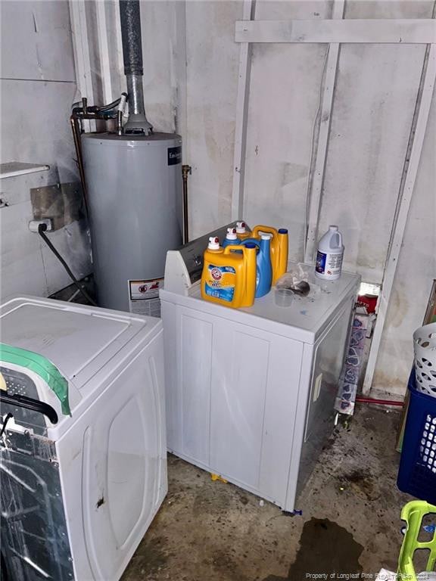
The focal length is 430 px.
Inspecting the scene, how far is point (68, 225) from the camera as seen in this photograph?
2117 millimetres

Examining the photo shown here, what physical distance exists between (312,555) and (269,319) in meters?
0.92

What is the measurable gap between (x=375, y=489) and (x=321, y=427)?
36 cm

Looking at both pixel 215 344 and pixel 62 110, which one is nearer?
pixel 215 344

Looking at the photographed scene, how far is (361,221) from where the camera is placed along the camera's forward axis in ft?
7.16

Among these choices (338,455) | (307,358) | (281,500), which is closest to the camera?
(307,358)

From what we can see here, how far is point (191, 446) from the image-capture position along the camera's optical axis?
76.7 inches

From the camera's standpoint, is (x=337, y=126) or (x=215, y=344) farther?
(x=337, y=126)

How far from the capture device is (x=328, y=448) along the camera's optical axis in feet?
7.00

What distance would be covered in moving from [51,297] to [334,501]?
1565 mm

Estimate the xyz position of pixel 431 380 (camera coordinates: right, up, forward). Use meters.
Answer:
(0.82, -0.35, 1.67)

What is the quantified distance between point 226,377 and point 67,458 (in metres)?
0.75

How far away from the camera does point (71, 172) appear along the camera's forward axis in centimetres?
211

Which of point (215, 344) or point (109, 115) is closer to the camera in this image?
point (215, 344)

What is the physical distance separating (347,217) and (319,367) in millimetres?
929

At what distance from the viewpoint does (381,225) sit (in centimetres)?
215

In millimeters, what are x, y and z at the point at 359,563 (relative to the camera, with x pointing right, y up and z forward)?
(525, -1018, 1616)

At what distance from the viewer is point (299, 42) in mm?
1972

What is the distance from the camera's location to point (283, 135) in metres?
2.17

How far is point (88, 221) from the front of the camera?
7.25 feet

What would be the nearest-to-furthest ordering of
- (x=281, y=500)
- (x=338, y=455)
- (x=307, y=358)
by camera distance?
(x=307, y=358) → (x=281, y=500) → (x=338, y=455)

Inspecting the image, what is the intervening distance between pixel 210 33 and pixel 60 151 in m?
0.93

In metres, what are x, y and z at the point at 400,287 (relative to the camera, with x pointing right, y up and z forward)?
(0.93, 0.01, 2.23)
